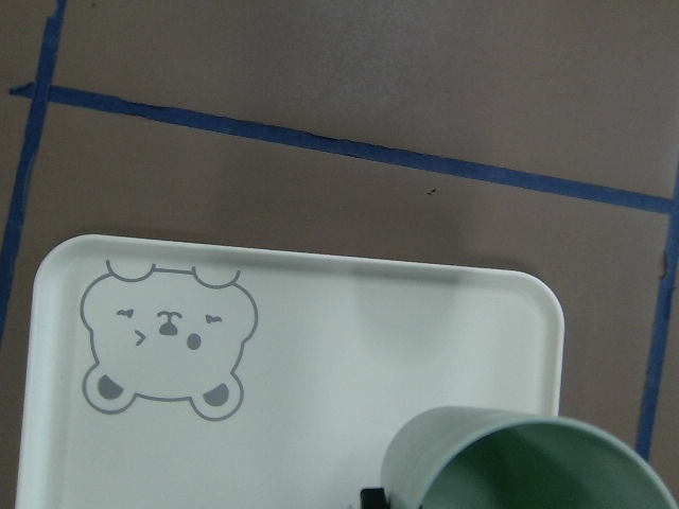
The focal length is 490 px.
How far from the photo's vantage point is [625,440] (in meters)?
0.309

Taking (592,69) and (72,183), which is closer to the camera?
(72,183)

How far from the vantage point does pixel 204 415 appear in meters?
0.293

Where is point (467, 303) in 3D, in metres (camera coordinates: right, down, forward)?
(0.078, 0.031, 0.302)

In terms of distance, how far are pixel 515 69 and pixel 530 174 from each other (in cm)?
6.7

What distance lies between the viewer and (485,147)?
0.306m

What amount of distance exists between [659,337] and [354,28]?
274 millimetres

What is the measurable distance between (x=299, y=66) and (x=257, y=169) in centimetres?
6.8

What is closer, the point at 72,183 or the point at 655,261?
the point at 72,183

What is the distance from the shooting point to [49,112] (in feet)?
0.955

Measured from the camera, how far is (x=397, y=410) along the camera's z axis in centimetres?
30.0

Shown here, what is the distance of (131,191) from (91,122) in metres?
0.047

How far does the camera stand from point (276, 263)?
0.967 feet

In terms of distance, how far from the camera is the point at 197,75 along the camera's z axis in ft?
0.973

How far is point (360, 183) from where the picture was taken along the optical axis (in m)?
0.301

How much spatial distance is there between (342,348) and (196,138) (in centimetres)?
15.5

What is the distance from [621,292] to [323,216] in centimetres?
19.4

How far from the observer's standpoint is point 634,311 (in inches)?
12.22

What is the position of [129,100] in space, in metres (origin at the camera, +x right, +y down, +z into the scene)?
(-0.126, -0.092, 0.294)

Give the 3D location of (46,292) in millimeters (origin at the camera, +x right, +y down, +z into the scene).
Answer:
(-169, 23, 281)
